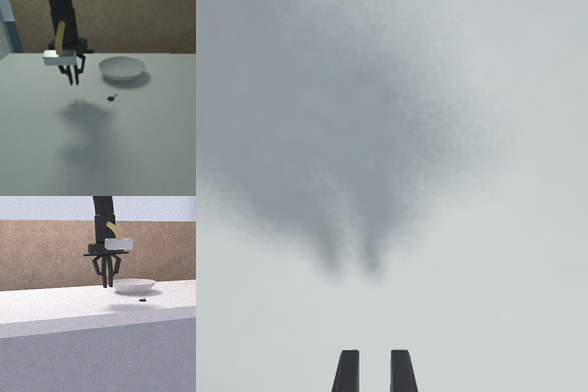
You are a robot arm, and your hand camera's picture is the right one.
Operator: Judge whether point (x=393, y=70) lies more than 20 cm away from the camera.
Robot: No
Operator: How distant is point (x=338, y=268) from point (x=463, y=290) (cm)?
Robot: Estimated: 6.1 cm.
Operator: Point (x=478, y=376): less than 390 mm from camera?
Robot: Yes
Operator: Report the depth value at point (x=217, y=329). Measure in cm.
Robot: 17.4 cm.
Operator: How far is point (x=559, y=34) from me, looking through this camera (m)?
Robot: Around 0.142 m.
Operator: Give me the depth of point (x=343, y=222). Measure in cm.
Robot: It's about 16.1 cm away.
